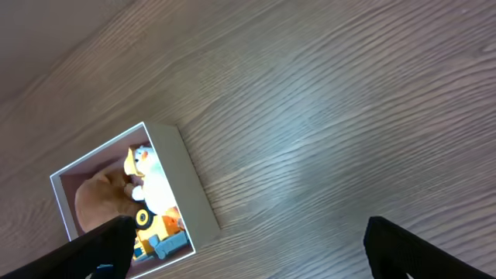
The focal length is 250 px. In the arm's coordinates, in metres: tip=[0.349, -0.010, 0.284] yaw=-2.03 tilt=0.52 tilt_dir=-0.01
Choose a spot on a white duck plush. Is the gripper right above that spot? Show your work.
White duck plush: pixel (153, 193)
Spot straight below the gripper: (294, 168)
Offset right in the image ≈ -0.199 m
Offset up in the image ≈ -0.036 m
Image right, in the arm's axes = (cos(yaw), sin(yaw)) = (cos(-2.03), sin(-2.03)) = (-0.443, -0.896)
Image up, in the arm's axes = (-sin(yaw), cos(yaw)) = (0.896, -0.443)
Move = offset right × image right + offset up × image up = -0.199 × (-0.443, -0.896) + (-0.036) × (0.896, -0.443) = (0.056, 0.194) m
New position = tip + move = (0.349, -0.010) + (0.056, 0.194) = (0.405, 0.184) m
Distance to move = √(0.056² + 0.194²) = 0.202 m
Lined up (within 0.02 m)? 0.202 ≥ 0.02, so no
